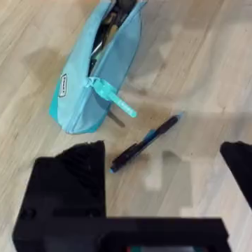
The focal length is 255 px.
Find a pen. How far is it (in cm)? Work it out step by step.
Location: (146, 142)
Edge pixels: (111, 169), (177, 114)
Size in pixels = sqrt((177 - 111)^2 + (169 - 114)^2) = 86 px
Actual size ≈ 13.2 cm
Depth = focal length * actual size / size in pixels = 255 * 13.2 / 86 = 39.1 cm
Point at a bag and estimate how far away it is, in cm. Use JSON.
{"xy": [93, 77], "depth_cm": 29.9}
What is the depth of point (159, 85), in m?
0.411
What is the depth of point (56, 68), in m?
0.409
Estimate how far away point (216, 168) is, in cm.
38.6
